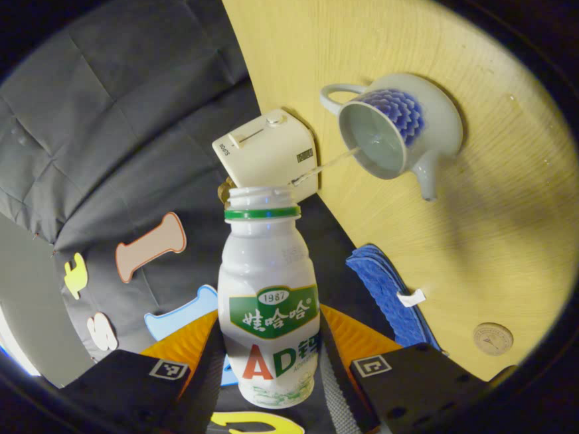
Estimate depth: pixel column 295, row 295. No need to be exact. approx. 0.09 m
closer one? pixel column 252, row 322 / pixel column 94, row 279 pixel column 252, row 322
Camera-wise, pixel column 394, row 163 or pixel column 336, row 291, which is closer? pixel column 394, row 163
Need depth of pixel column 139, row 144 from the camera. No need to be exact. approx. 0.44 m
Estimate the distance from the camera to pixel column 204, row 337. No need to be exact. approx. 0.09 m
Give the 3D distance separating pixel column 94, row 279 and pixel column 139, row 144. No need to be exact. approx. 0.65 m
Could you work out the distance between pixel column 295, row 295 and pixel column 336, row 291? No need to be exact. approx. 0.44 m
